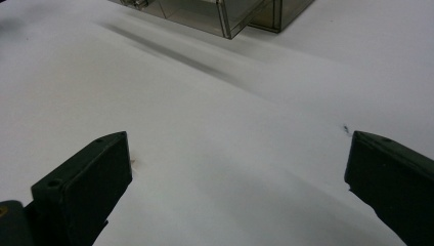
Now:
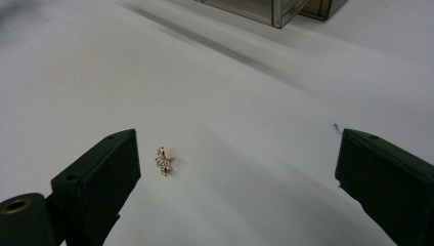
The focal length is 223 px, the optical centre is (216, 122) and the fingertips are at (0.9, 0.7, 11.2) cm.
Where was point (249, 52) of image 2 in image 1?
[210, 62]
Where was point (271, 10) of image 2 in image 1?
[220, 23]
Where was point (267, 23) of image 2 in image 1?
[220, 34]
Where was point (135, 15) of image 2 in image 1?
[109, 32]
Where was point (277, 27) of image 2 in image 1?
[228, 37]
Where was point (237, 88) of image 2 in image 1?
[198, 95]
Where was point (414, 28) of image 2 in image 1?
[355, 38]
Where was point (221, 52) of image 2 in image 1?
[185, 63]
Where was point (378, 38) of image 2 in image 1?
[324, 47]
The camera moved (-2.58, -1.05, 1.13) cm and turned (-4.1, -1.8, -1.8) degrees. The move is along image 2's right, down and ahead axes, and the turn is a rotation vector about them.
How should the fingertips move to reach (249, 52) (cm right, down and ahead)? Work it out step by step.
Same point in image 1: (210, 62)
Lens distortion: small
Corrected for the turn = (210, 62) rotated by (4.1, 1.8, 1.8) degrees = (219, 44)
Shift in x = 219 - 249 = -30 px
Pixels from centre = 219 - 216 = 3 px
Depth = (focal length × move right - pixels from centre × move ahead) / shift = (223 × (-2.58) - 3 × 1.13) / (-30) = (-575.34 - 3.39) / (-30) = -578.73 / (-30) = 19.3 cm
Right of the camera = (x - centre x) × depth / focal length = (249 - 216) × 19.3 / 223 = 2.9 cm
Down from the camera = (y - centre y) × depth / focal length = (52 - 122) × 19.3 / 223 = -6.1 cm
From the fingertips = (right, down, depth) - fingertips = (2.9, -6.1, 19.3) - (0.9, 0.7, 11.2) = (2.0, -6.8, 8.1) cm
Would the fingertips close on that exact spot? no
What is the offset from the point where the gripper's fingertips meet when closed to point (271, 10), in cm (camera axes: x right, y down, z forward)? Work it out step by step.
Same point in image 1: (220, 23)
Lens distortion: small
Corrected for the turn = (220, 23) rotated by (4.1, 1.8, 1.8) degrees = (231, 3)
Shift in x = 231 - 271 = -40 px
Pixels from centre = 231 - 216 = 15 px
Depth = (focal length × move right - pixels from centre × move ahead) / shift = (223 × (-2.58) - 15 × 1.13) / (-40) = (-575.34 - 16.95) / (-40) = -592.29 / (-40) = 14.8 cm
Right of the camera = (x - centre x) × depth / focal length = (271 - 216) × 14.8 / 223 = 3.7 cm
Down from the camera = (y - centre y) × depth / focal length = (10 - 122) × 14.8 / 223 = -7.4 cm
From the fingertips = (right, down, depth) - fingertips = (3.7, -7.4, 14.8) - (0.9, 0.7, 11.2) = (2.8, -8.1, 3.6) cm
Would the fingertips close on that exact spot? no
